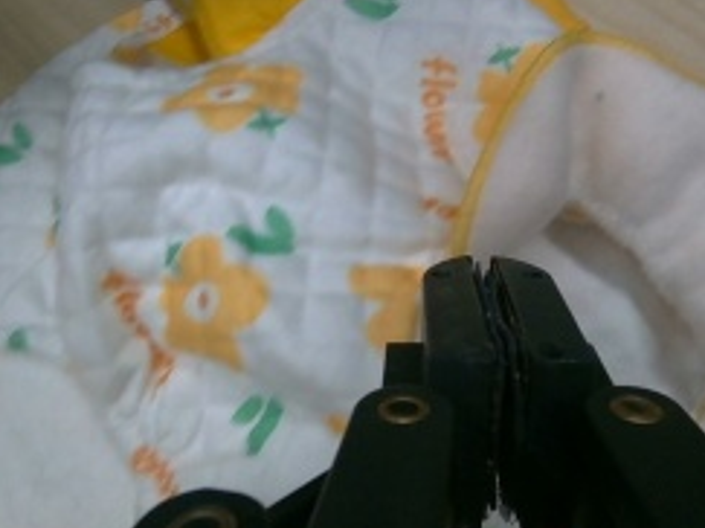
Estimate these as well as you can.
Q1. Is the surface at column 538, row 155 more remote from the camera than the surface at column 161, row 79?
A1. no

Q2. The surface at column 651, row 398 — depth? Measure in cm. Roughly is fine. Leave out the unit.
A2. 7

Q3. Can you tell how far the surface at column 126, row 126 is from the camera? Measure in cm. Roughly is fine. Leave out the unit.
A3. 15

